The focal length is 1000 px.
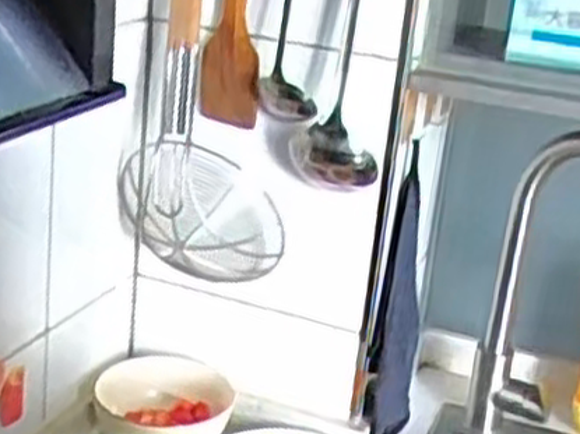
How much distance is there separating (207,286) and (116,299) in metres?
0.117

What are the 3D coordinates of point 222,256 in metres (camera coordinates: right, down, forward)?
(-0.074, 0.043, 1.111)

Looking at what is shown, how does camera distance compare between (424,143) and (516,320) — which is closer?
(424,143)

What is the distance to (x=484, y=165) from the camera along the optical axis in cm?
118.2

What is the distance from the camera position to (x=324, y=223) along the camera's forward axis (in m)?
1.119

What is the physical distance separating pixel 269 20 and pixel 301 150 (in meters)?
0.148

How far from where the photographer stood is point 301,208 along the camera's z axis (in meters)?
1.111

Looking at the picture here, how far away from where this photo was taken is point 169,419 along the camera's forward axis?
117.8cm

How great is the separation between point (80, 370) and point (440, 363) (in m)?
0.547

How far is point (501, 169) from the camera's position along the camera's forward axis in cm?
118.4

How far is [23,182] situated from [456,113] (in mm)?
483

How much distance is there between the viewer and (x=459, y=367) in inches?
58.45

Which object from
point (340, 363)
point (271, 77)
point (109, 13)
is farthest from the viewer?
point (340, 363)

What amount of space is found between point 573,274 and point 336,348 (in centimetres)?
35.6

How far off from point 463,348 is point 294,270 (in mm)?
429

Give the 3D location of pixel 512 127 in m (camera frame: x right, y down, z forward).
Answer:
(0.243, -0.098, 1.091)

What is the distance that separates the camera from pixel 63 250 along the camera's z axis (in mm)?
1154

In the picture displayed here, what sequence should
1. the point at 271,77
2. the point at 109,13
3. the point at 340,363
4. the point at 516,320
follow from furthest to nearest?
the point at 516,320, the point at 340,363, the point at 271,77, the point at 109,13

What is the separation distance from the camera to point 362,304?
3.791 ft

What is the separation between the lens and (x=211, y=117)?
110.7 centimetres

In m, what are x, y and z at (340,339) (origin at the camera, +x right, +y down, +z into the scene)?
(0.059, 0.145, 1.184)

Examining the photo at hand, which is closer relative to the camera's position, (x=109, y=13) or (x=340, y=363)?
(x=109, y=13)
